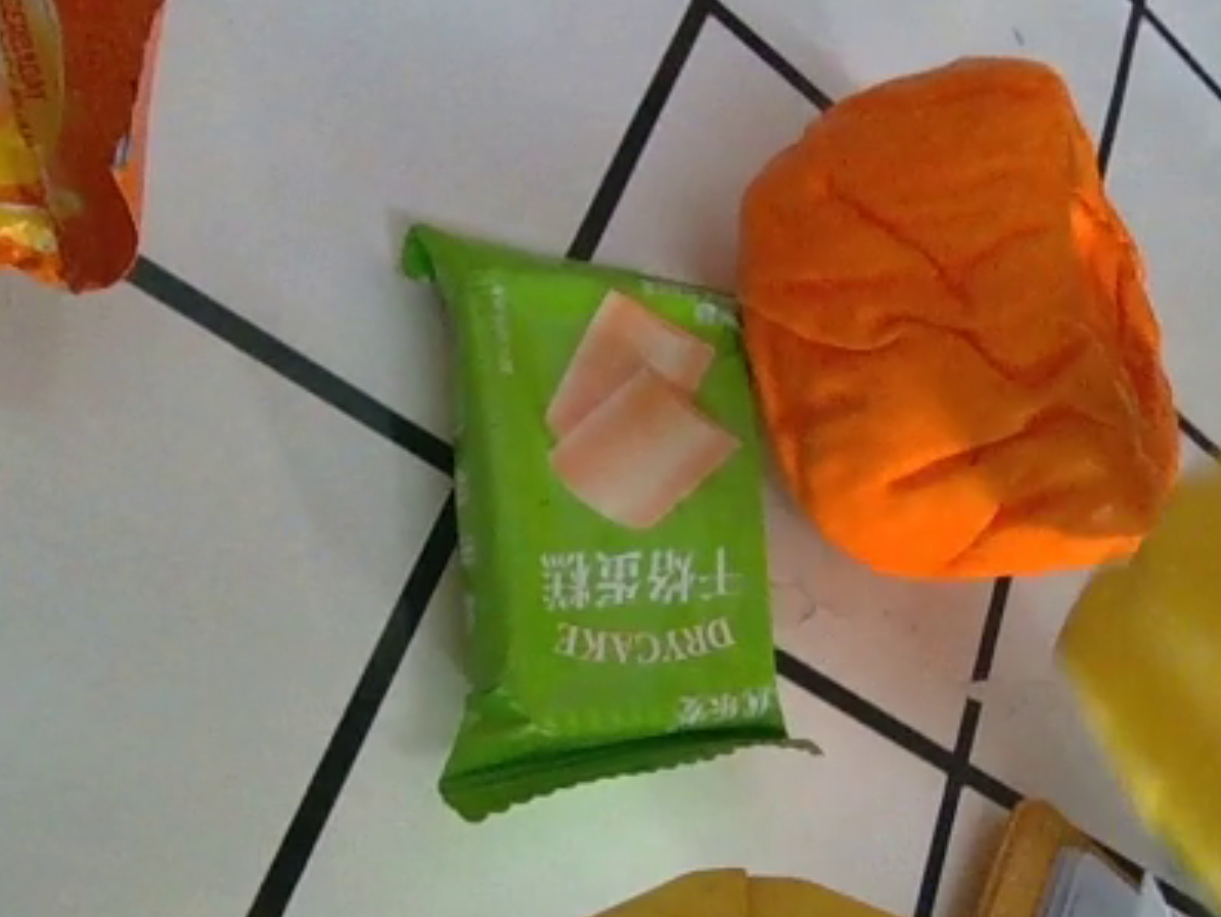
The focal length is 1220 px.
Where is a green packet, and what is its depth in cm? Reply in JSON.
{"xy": [612, 522], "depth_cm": 16.0}
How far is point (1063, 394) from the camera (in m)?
0.15
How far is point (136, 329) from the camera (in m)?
0.14
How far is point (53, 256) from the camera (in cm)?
11.8
